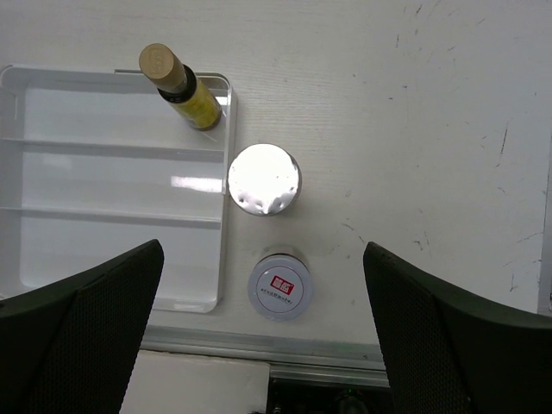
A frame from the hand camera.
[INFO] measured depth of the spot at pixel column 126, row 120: 411 mm
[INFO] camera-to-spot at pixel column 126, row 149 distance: 412 mm
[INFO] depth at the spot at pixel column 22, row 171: 417 mm
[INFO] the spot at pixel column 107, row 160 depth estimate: 413 mm
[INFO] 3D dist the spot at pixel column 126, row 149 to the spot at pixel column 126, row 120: 36 mm
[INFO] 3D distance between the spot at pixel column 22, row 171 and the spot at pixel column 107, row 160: 109 mm
